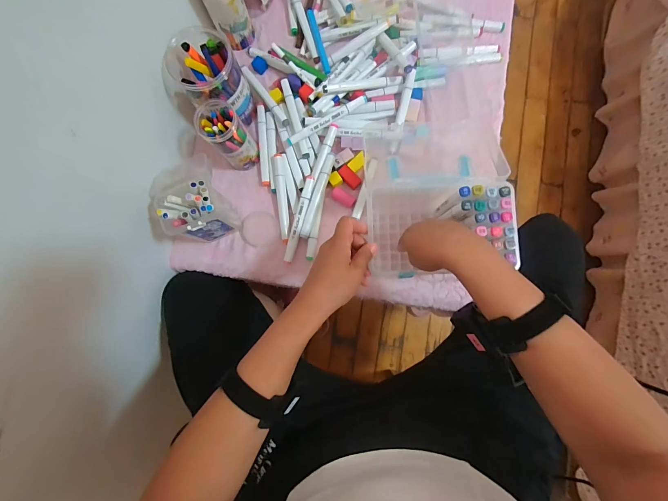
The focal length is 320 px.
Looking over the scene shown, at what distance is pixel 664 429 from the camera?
25.0 centimetres

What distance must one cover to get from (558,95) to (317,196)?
105.1 cm

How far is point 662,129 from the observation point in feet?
2.537

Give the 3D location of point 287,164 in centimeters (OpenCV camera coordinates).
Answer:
(-8.2, -15.1, 56.0)

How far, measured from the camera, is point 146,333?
21.22 inches

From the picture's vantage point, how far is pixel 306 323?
0.348 meters

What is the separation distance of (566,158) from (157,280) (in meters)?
1.242

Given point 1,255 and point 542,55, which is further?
point 542,55

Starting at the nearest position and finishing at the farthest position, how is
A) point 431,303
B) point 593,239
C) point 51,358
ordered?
1. point 51,358
2. point 431,303
3. point 593,239

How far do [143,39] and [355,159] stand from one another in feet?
1.194

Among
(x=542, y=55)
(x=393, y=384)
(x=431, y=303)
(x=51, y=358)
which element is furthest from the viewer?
(x=542, y=55)

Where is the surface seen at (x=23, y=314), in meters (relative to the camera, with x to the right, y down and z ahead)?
(-0.333, 0.069, 0.342)

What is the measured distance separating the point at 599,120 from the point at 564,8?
1.521 feet

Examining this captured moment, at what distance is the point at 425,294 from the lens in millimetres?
544

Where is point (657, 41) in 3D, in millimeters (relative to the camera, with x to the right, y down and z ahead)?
(831, -537, 818)

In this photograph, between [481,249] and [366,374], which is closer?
[481,249]

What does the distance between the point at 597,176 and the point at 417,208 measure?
2.549 ft

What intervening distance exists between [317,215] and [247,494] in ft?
1.351

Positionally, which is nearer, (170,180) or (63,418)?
(63,418)

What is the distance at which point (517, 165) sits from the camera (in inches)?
42.08

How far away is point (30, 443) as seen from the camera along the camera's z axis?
0.360 metres

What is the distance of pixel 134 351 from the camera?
1.700ft

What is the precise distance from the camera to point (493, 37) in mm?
594
